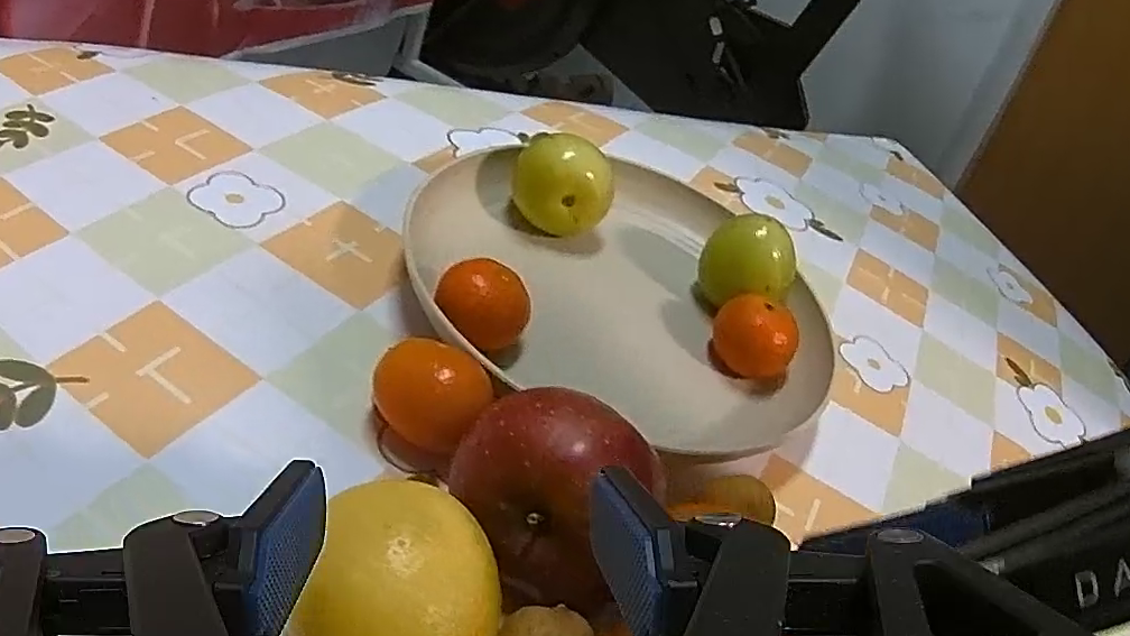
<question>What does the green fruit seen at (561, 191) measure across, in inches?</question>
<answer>1.8</answer>
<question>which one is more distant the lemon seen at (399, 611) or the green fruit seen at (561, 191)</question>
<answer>green fruit</answer>
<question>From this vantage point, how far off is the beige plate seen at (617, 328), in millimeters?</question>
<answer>357</answer>
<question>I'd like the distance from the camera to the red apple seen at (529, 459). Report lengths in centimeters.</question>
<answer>22.5</answer>
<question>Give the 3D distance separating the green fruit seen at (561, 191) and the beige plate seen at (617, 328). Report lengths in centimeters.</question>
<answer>6.7</answer>
